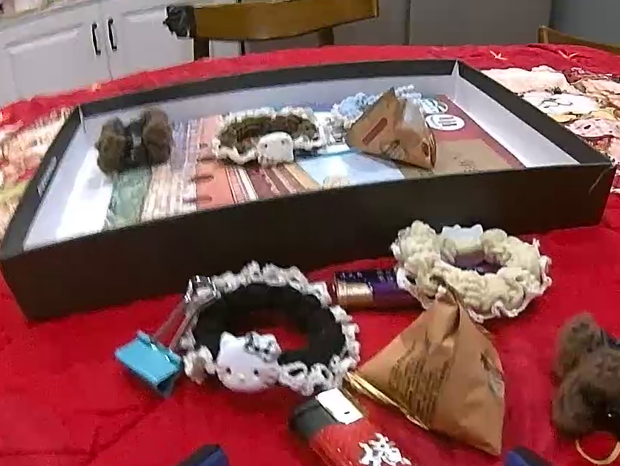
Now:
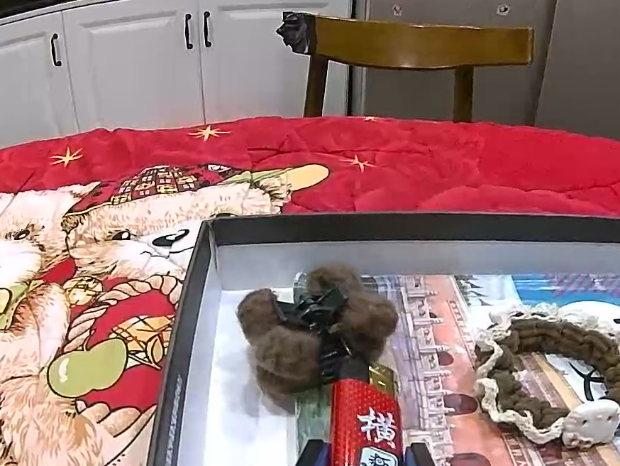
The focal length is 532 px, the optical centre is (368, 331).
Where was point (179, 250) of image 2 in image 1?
hidden
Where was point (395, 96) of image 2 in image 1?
hidden
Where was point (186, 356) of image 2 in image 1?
[60, 154]
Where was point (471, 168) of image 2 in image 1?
hidden
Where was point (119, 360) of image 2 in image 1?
hidden
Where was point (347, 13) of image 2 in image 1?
[233, 3]
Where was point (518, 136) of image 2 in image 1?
[314, 52]
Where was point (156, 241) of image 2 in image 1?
hidden
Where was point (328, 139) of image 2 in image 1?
[173, 76]
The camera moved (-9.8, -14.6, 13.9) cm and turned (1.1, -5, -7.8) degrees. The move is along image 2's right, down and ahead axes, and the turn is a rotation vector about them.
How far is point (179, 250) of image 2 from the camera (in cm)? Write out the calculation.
Same point in image 1: hidden, so can't triangulate
Depth by eye ~ 27.6 cm
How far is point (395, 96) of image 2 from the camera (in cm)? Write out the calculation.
Same point in image 1: hidden, so can't triangulate
Depth by eye ~ 121.1 cm
